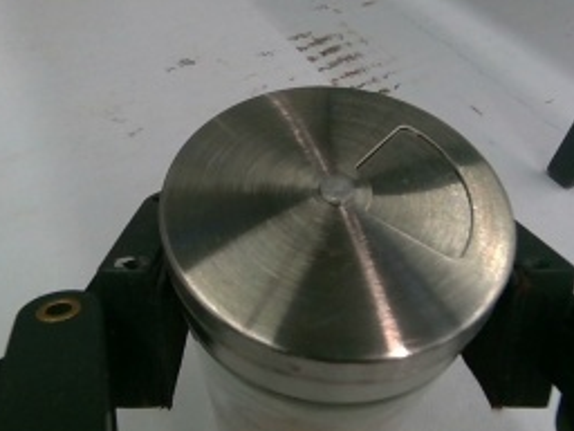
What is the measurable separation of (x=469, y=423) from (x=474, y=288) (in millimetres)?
111

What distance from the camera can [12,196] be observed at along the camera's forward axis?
19.6 centimetres

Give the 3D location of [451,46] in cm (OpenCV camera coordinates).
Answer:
(9.3, -9.5, 27.4)

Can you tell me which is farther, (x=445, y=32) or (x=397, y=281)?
(x=445, y=32)

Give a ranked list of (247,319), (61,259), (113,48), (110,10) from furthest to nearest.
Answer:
(110,10) > (113,48) > (61,259) > (247,319)

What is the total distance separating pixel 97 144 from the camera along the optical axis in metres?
0.217

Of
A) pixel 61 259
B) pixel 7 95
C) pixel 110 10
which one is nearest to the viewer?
pixel 61 259

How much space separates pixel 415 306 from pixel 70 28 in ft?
0.966

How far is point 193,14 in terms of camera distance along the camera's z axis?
0.291 metres

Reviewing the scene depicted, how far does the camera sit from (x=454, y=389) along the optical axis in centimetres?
15.2

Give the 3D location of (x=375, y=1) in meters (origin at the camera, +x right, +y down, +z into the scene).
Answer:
(0.056, -0.136, 0.305)

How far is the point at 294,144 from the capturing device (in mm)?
65

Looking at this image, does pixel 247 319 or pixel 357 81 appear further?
pixel 357 81

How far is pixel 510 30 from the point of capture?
0.937 feet

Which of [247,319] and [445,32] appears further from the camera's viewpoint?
[445,32]

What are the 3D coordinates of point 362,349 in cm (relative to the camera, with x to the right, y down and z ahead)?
(0.7, 1.3, 4.9)

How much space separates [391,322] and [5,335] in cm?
15.2

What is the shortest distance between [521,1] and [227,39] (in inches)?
7.44

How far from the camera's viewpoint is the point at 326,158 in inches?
2.50

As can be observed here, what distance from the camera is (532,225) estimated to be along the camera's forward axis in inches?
7.60

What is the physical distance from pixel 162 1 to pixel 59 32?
6.7cm

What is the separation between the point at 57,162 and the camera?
0.209m
